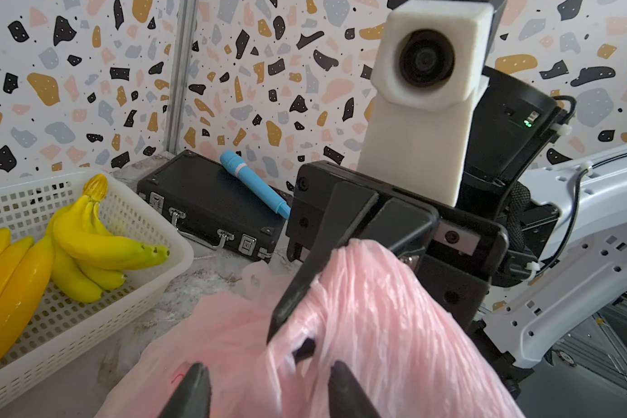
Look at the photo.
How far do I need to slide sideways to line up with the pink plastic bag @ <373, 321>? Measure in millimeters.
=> Right by 31 mm.
